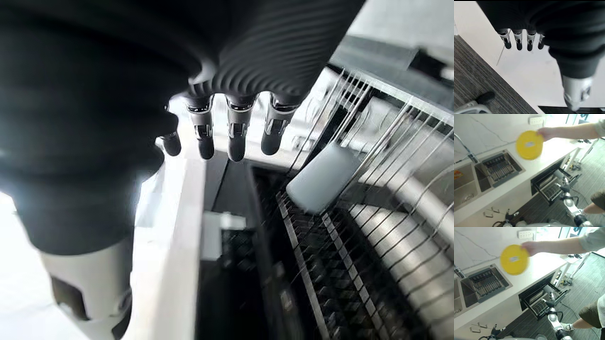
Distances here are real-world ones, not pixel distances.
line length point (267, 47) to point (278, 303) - 318 mm
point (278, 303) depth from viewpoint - 303 mm
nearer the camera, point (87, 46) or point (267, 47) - point (87, 46)
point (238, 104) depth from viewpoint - 130 mm
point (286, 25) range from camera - 64 mm
